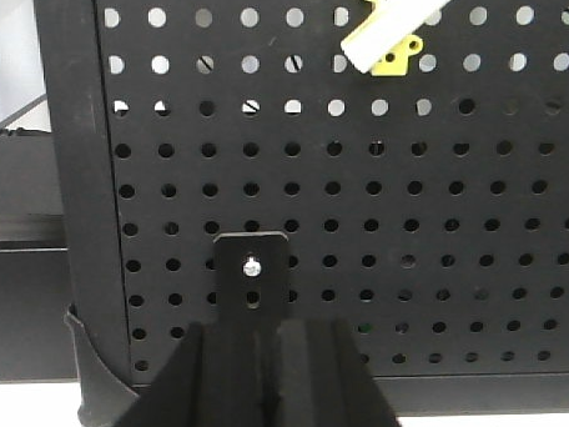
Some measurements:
Q: How far away from the viewer does point x=106, y=322 sit?
a) 254mm
b) 124mm
A: a)
Q: What's the front-to-back distance from point x=476, y=210 to point x=13, y=240, relative to the camera?
a) 33mm
b) 55mm
c) 20mm
A: b)
Q: How far into the scene is point x=150, y=159, counting from the camera?
a) 1048mm
b) 2241mm
c) 491mm
d) 229mm
A: d)
Q: Let me know the depth of point x=422, y=276.
a) 255mm
b) 133mm
A: a)
Q: please estimate depth for point x=121, y=191
a) 236mm
b) 380mm
A: a)
Q: Is point x=414, y=396 at less than 200mm from the camera?
a) No
b) Yes
A: a)
